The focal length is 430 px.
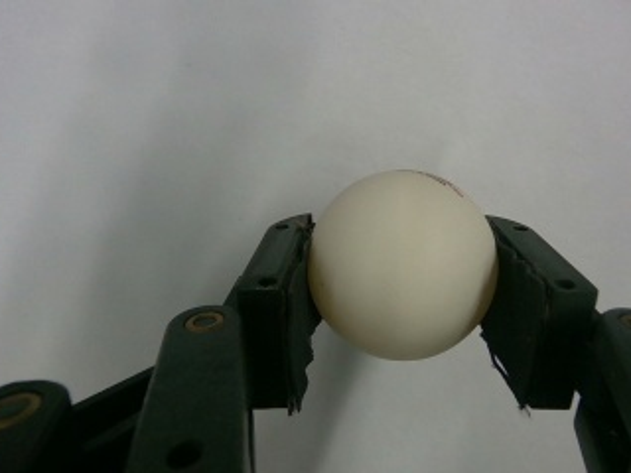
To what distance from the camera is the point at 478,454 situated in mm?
144

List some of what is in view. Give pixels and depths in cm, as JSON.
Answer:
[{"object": "white ball", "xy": [403, 265], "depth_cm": 6.8}]

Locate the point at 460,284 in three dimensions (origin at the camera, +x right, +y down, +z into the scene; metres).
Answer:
(0.024, 0.008, 0.068)

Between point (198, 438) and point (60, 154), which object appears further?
point (60, 154)

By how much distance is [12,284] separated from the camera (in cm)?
14.7

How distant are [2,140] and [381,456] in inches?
6.40

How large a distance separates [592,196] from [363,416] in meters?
0.112

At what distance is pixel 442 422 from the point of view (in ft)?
0.474

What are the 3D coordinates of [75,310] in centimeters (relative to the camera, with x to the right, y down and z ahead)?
(-7.7, 2.4, 14.7)

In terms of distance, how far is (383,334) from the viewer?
70 mm

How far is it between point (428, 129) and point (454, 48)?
0.030 metres

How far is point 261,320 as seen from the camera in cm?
6.5

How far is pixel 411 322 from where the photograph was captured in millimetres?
68

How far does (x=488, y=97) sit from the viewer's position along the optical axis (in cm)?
14.4

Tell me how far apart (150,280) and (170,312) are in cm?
1.2

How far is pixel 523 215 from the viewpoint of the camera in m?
0.144

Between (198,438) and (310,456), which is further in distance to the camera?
(310,456)
